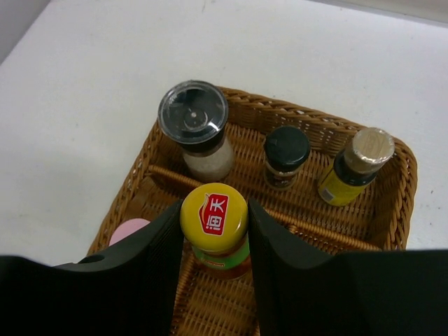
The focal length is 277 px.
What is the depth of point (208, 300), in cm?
30.8
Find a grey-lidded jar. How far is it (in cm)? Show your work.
Pixel: (194, 126)
Edge pixels: (179, 146), (228, 111)
Size in the image = √((228 - 179)² + (146 - 111)²) = 60 px
True size ≈ 5.2 cm
Depth = focal length · true size / size in the image = 277 · 5.2 / 60 = 24.0 cm
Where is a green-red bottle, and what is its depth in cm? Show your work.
Pixel: (218, 248)
Edge pixels: (183, 232), (246, 229)
Size in the image = √((246 - 183)² + (232 - 229)²) = 63 px
True size ≈ 2.9 cm
Depth = focal length · true size / size in the image = 277 · 2.9 / 63 = 12.8 cm
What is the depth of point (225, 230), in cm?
12.4
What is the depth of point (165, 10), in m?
0.48
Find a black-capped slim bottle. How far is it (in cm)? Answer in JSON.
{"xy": [285, 156], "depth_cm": 24.6}
